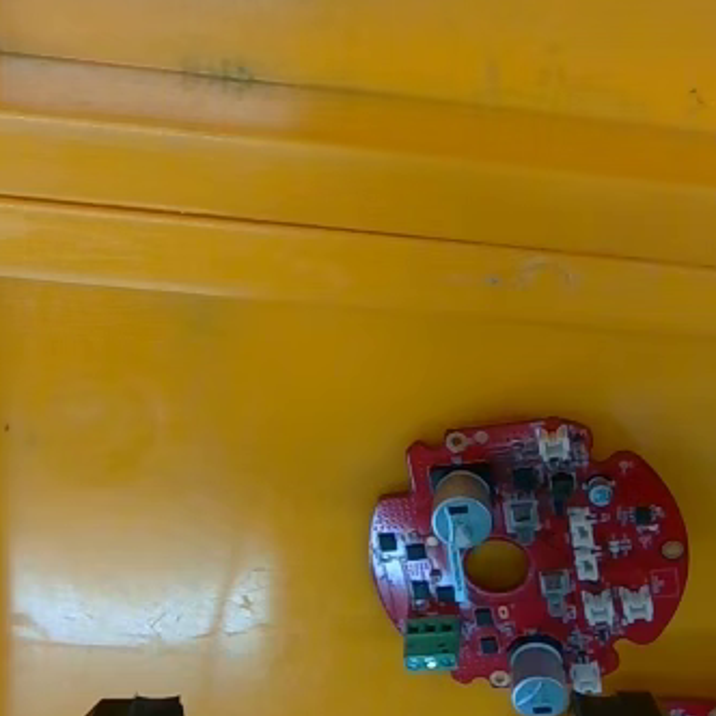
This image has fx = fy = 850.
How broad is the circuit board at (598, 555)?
3.6in
